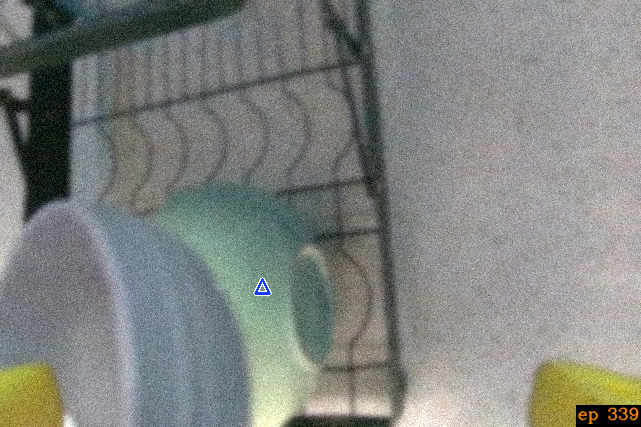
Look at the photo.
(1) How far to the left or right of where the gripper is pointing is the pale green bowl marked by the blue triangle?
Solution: 1.4 cm to the left.
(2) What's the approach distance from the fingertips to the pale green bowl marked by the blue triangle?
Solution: 16.2 cm.
